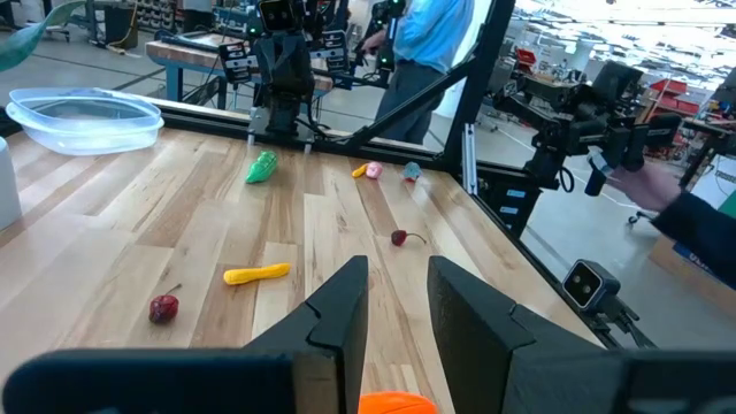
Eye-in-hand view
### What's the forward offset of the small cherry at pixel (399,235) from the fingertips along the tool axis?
About 35.2 centimeters.

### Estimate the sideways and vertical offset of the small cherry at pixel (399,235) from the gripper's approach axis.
Right 2.6 centimeters and down 14.1 centimeters.

